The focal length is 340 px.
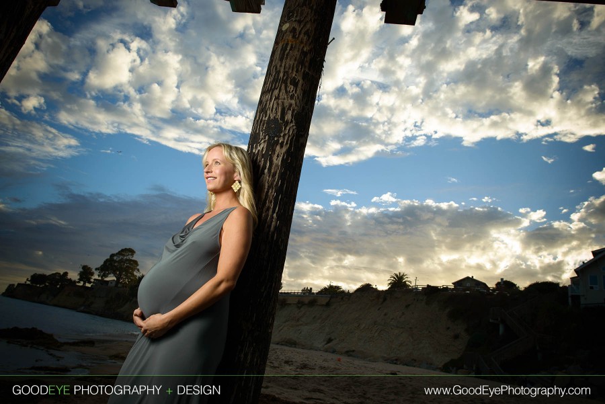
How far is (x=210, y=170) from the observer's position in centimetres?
214

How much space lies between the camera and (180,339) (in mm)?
1693

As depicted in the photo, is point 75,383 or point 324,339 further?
point 324,339

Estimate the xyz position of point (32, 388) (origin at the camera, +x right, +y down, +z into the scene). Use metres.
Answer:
(-4.99, 3.45, 6.31)

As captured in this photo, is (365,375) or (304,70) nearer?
(304,70)

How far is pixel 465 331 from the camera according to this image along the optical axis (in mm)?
27469

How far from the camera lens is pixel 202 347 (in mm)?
1690

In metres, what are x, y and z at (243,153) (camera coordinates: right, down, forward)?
(-0.37, -0.30, 2.12)

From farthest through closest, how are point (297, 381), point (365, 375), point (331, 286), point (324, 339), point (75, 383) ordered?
point (331, 286)
point (324, 339)
point (365, 375)
point (297, 381)
point (75, 383)

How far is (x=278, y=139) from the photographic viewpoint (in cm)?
213

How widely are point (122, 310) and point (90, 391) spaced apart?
3178 inches

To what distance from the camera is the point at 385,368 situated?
64.5ft

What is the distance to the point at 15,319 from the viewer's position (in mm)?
38938

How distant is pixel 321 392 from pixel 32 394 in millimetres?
7112

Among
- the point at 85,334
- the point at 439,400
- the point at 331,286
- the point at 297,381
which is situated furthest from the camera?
the point at 331,286

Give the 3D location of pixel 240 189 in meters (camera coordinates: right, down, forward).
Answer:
(-0.38, -0.07, 2.08)

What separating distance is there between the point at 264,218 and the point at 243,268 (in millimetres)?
315

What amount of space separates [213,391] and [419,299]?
35532 mm

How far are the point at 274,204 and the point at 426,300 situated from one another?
34875mm

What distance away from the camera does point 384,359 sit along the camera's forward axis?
2667cm

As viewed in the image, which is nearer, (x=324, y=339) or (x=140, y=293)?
(x=140, y=293)

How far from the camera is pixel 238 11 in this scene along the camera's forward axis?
9.27 ft

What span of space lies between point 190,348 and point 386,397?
405 inches
